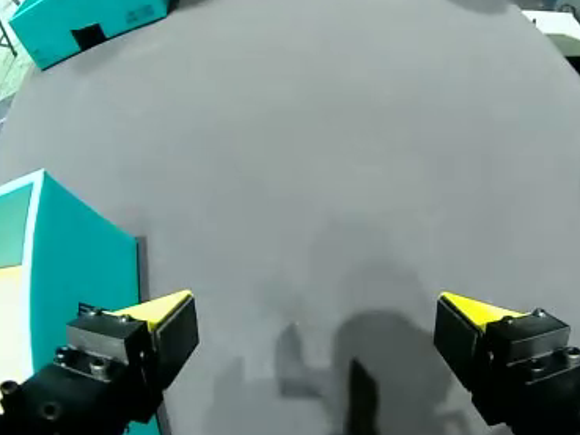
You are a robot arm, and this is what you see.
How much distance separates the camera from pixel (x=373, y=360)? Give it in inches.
9.6 in or so.
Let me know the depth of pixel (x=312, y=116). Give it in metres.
0.342 m or so.
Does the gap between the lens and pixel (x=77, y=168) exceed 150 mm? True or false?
true
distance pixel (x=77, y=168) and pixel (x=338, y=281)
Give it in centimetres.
I get 34.6 cm.
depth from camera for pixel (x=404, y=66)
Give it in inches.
Close to 14.0 in.
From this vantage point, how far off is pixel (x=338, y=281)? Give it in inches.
The depth is 10.8 in.
